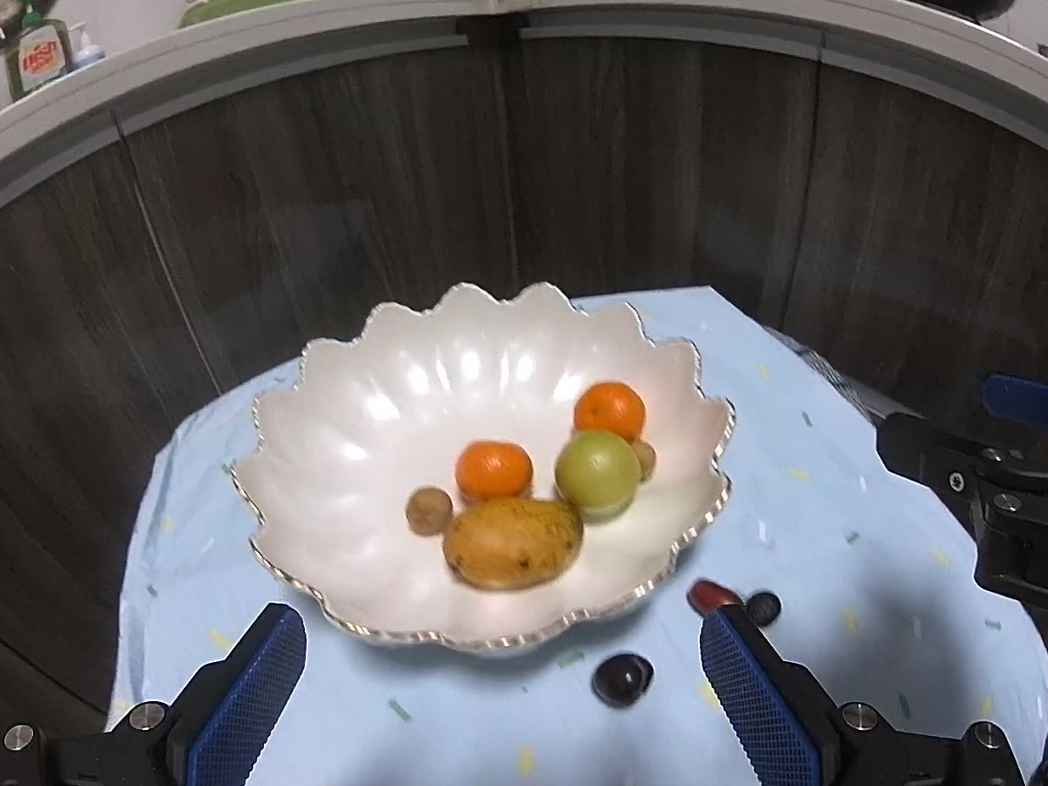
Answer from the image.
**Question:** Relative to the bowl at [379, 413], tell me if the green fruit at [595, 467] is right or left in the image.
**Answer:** right

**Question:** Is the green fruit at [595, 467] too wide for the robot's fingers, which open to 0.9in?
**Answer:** yes

